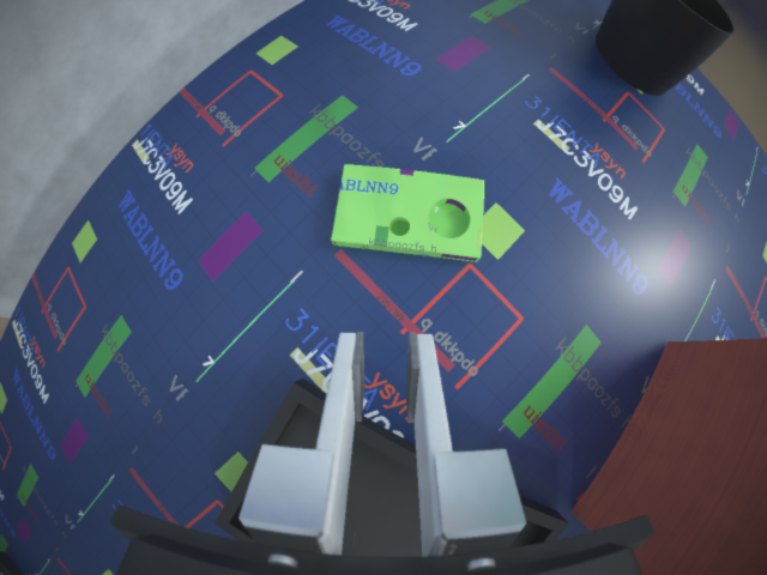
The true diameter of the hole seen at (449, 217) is 0.8 inches.
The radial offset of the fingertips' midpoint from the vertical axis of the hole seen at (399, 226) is 2.3 inches.
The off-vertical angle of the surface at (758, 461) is 0 degrees.
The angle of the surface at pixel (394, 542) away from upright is 90 degrees.
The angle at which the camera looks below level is 82 degrees.
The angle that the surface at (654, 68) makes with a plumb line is 5 degrees.
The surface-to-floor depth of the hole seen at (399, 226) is 0.3 inches.
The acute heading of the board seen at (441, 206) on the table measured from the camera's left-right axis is 7 degrees.
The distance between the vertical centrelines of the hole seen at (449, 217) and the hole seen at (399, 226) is 0.9 inches.
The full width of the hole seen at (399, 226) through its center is 0.4 inches.
